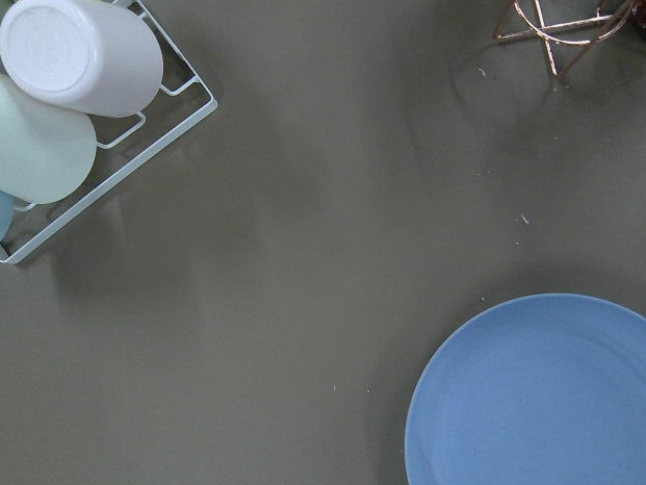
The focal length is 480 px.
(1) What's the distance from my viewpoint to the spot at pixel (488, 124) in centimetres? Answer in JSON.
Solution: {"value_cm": 39.9}
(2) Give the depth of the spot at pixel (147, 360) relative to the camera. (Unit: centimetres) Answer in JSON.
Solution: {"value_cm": 39.9}
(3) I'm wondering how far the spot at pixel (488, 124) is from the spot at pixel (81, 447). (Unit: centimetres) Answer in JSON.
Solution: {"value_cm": 42.6}
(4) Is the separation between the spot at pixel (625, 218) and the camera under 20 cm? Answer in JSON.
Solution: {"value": false}
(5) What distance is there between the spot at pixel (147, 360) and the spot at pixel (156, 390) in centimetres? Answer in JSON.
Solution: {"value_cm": 2.6}
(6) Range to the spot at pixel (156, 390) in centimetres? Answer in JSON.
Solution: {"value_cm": 39.5}
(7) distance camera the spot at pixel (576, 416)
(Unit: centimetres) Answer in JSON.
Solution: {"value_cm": 36.4}
